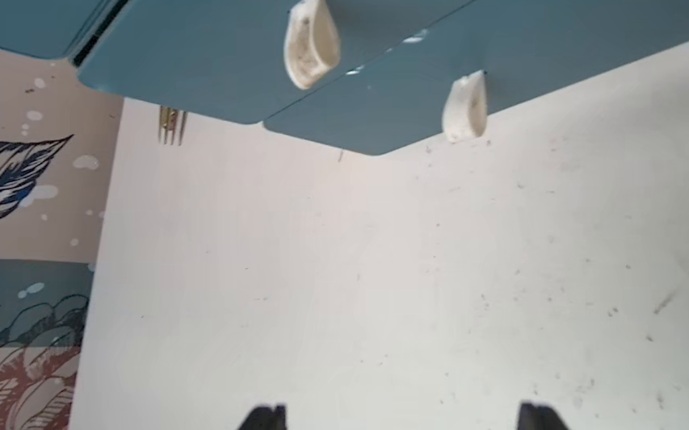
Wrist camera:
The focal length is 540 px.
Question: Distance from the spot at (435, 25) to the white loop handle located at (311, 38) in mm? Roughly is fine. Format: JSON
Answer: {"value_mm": 44}

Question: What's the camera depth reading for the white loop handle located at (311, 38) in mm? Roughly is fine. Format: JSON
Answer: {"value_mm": 138}

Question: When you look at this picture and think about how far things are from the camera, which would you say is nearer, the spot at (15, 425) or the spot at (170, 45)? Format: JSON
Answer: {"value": "spot at (170, 45)"}

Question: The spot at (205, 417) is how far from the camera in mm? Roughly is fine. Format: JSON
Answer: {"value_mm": 395}

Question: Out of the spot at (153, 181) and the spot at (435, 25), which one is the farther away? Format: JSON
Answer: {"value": "spot at (153, 181)"}

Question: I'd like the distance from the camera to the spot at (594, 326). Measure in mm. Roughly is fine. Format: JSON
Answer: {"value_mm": 190}

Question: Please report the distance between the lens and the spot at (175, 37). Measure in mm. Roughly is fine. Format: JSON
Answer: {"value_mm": 167}

